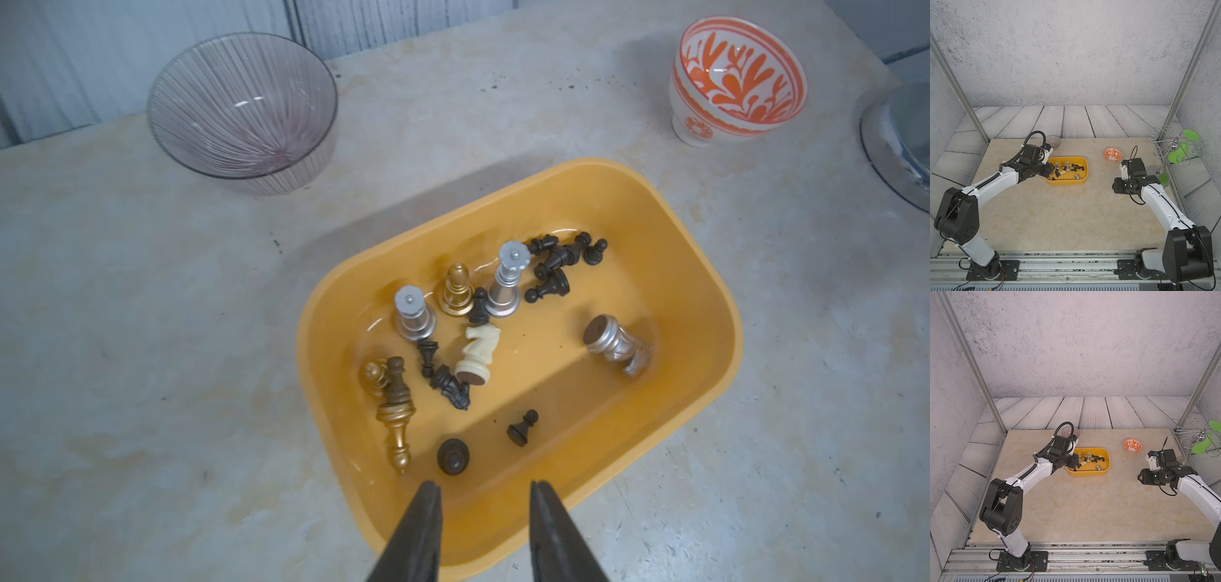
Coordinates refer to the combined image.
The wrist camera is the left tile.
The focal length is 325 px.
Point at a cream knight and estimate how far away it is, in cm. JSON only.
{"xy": [479, 352], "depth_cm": 22.2}
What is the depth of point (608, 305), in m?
0.259
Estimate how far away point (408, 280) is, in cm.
21.5
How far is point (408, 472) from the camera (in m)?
0.210
